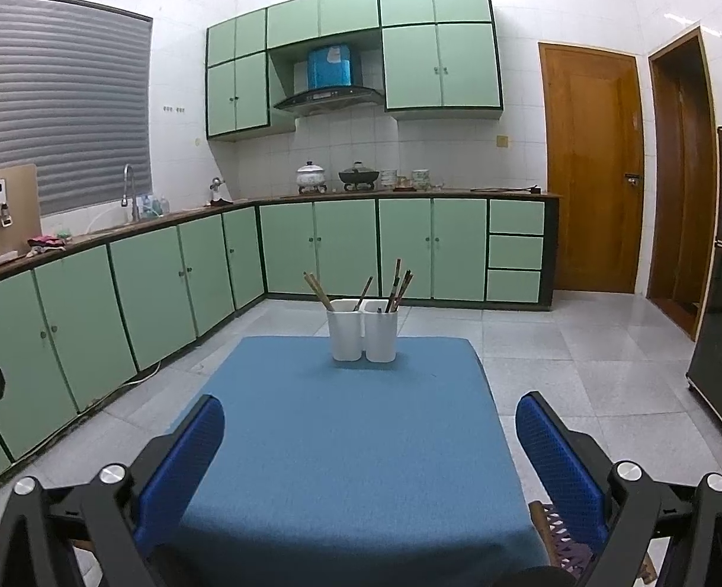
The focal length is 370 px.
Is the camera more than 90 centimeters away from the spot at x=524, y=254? yes
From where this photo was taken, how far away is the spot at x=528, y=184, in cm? 250.9
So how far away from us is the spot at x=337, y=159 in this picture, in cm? 288.2
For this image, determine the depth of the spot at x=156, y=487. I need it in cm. 6.8
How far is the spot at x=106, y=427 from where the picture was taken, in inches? 48.5
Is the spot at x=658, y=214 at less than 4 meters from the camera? yes
